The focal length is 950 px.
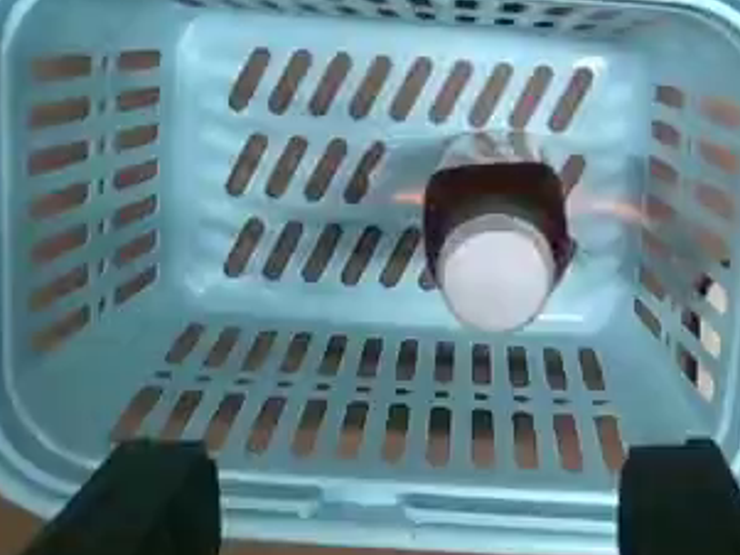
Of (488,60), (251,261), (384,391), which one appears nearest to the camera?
(384,391)

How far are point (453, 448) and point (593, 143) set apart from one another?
0.191 m

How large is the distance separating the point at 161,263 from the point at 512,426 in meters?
0.214

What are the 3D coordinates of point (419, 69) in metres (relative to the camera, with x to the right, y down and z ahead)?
(0.027, -0.113, 0.509)

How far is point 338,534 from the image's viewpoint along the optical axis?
1.256ft

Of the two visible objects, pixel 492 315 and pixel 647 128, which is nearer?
pixel 492 315

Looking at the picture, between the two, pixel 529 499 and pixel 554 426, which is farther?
pixel 554 426

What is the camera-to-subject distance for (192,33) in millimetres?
510

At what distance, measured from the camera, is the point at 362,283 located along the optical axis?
54.1 centimetres

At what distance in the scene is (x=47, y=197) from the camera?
1.365 feet

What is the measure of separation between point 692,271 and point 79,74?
0.284 m

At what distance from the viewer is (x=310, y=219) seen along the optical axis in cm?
53.5

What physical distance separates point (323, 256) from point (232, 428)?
14.0 centimetres

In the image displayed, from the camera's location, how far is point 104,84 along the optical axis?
441 mm

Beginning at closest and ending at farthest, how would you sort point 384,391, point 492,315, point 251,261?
point 492,315
point 384,391
point 251,261

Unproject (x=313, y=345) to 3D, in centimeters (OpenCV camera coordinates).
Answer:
(-2.8, 3.4, 51.3)

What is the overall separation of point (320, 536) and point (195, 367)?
0.133m

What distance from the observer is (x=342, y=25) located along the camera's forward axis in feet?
1.653

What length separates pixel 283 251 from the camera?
0.544 meters

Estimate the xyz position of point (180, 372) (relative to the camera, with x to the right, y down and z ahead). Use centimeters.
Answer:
(-9.0, 4.4, 48.0)

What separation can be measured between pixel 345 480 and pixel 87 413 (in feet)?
0.383

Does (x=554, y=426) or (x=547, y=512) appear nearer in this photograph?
(x=547, y=512)

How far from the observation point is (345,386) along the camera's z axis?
470mm
